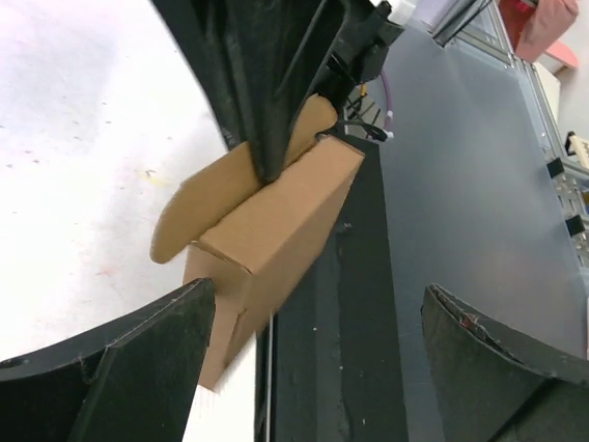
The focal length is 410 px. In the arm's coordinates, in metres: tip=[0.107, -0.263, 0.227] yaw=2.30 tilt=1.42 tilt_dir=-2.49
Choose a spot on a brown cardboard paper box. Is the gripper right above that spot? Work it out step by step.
Brown cardboard paper box: at (256, 254)
Going straight down, the gripper lands at: (203, 385)
Offset right in the picture ~ -0.023 m, after correcting for the viewing angle (in raw pixels, the point is right of the landing spot)
Offset up in the picture ~ 0.012 m
Picture right, in the arm's axes = (cos(yaw), sin(yaw)) = (cos(2.30), sin(2.30)) = (-0.666, 0.746)
Picture up, in the arm's axes = (-sin(yaw), cos(yaw)) = (-0.746, -0.666)
Move = offset right * picture right + offset up * picture up = -0.023 * (-0.666, 0.746) + 0.012 * (-0.746, -0.666) = (0.006, -0.025) m
Target = tip + move = (0.107, -0.263) + (0.006, -0.025) = (0.113, -0.288) m
Distance to move = sqrt(0.006**2 + (-0.025)**2) = 0.026 m
Lined up (within 0.02 m)? 0.026 >= 0.02, so no
